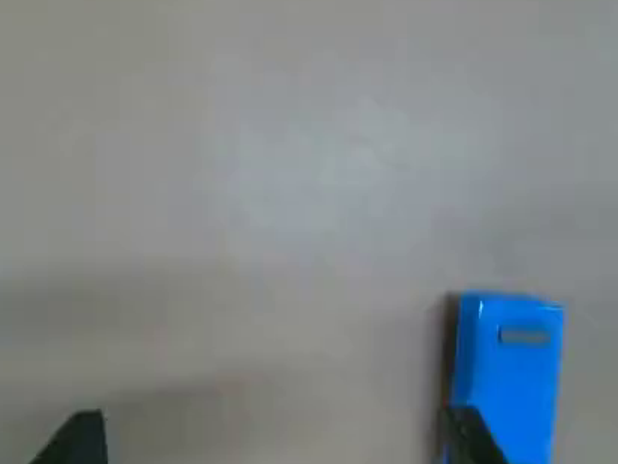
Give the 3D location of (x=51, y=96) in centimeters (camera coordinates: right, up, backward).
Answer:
(-13.5, 7.1, -30.0)

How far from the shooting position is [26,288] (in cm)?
30.1

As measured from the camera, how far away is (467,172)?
344 mm

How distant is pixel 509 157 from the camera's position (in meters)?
0.348

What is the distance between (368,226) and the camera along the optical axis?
13.13 inches

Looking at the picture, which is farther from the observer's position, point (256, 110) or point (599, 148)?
point (599, 148)

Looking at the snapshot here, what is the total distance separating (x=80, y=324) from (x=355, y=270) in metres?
0.151

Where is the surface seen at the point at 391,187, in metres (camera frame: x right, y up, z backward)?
(0.048, 0.026, -0.335)

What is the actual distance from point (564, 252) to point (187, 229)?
22.8 centimetres

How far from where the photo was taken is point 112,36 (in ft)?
1.000

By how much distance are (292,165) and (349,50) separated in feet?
0.245

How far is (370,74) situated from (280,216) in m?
0.097

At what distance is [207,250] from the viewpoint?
317 mm

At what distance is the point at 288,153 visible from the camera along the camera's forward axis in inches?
12.75

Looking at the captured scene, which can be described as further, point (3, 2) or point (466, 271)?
point (466, 271)

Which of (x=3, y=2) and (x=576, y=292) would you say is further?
(x=576, y=292)

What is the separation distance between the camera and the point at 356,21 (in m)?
0.329

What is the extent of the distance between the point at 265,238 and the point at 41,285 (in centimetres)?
11.9

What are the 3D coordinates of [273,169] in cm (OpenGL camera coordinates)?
(-2.0, 3.5, -32.3)

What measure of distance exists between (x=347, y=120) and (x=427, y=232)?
8.0 cm

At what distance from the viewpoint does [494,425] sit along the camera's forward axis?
12.55 inches
